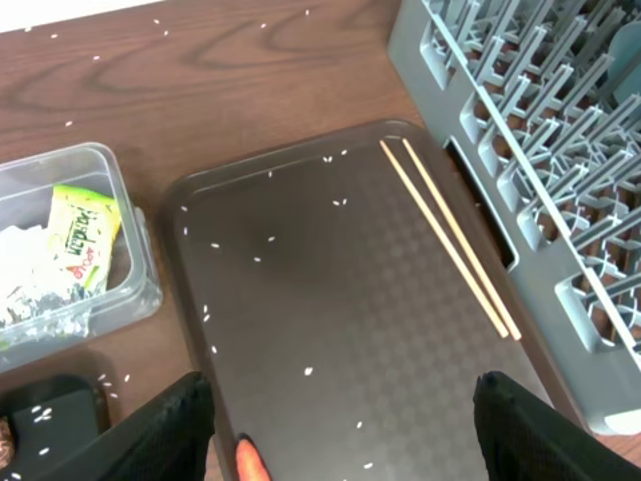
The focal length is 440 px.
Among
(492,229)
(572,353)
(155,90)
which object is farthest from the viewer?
(155,90)

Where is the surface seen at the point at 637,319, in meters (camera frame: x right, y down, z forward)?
(0.306, 0.077, 0.398)

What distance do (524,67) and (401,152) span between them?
6.86 inches

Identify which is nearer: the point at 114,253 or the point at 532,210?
the point at 532,210

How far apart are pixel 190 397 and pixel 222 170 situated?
1.275 feet

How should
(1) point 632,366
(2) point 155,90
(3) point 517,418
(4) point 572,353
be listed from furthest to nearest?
(2) point 155,90 > (4) point 572,353 > (1) point 632,366 > (3) point 517,418

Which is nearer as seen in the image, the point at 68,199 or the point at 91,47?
the point at 68,199

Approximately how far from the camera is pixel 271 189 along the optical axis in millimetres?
446

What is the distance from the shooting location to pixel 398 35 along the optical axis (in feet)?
1.618

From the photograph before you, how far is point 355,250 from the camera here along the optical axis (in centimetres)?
42.5

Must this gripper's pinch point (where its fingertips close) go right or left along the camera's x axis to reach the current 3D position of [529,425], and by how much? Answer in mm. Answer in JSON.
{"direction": "right", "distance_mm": 29}

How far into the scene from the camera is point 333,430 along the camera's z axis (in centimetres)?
36.3

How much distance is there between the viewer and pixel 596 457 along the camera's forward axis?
0.057 m

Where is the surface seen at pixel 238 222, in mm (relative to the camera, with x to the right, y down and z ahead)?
(-80, -18, 431)

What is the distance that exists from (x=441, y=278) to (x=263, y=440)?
0.216m

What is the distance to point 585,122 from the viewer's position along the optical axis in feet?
1.339

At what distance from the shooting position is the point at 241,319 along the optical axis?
0.396 meters

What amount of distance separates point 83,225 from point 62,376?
0.123 m

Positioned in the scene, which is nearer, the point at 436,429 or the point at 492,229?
the point at 436,429

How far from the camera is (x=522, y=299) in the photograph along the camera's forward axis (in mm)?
404

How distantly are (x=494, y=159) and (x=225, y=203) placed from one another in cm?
26.5

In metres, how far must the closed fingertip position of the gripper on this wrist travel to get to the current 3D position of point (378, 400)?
0.301

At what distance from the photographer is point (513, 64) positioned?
18.88 inches

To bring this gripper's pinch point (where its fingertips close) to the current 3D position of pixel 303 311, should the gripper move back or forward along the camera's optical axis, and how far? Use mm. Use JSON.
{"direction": "forward", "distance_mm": 306}

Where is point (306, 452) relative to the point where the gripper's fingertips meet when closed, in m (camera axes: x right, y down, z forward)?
(-0.016, 0.140, 0.262)

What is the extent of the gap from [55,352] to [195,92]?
296mm

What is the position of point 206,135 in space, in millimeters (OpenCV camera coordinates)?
(-121, -112, 472)
